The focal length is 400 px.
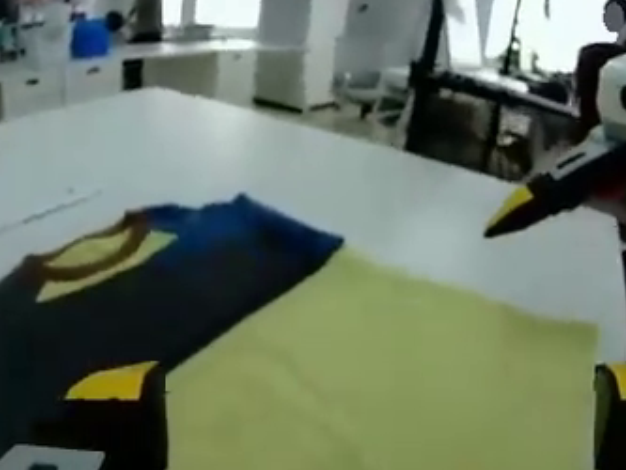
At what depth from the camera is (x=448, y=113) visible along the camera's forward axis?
220.3 centimetres

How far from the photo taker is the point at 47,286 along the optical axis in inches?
10.93

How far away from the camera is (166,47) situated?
9.436 feet

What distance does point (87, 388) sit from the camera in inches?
3.25

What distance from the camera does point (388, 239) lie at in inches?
15.55

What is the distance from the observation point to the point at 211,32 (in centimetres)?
428.1

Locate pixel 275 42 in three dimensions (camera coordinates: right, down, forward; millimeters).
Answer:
(-490, -2168, 4178)

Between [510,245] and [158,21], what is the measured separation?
4661 millimetres

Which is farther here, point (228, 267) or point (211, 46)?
point (211, 46)

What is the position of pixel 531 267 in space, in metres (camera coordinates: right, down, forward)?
(0.215, 0.036, 0.356)

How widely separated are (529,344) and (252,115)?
28.00 inches

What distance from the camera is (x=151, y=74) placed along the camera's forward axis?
323.9 cm

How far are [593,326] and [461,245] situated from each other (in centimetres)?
16.0

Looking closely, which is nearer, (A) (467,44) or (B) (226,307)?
(B) (226,307)

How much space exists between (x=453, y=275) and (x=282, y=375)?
0.613ft

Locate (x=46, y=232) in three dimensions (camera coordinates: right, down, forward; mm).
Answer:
(-286, 3, 356)

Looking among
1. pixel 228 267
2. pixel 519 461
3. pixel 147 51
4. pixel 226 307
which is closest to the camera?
pixel 519 461

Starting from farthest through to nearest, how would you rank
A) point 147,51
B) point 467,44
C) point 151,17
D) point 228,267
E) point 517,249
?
1. point 151,17
2. point 147,51
3. point 467,44
4. point 517,249
5. point 228,267

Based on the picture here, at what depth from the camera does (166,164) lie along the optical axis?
53.8 cm

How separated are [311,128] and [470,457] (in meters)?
0.661

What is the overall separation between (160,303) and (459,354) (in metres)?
0.217

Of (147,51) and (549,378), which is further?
(147,51)

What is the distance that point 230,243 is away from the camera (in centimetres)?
35.9
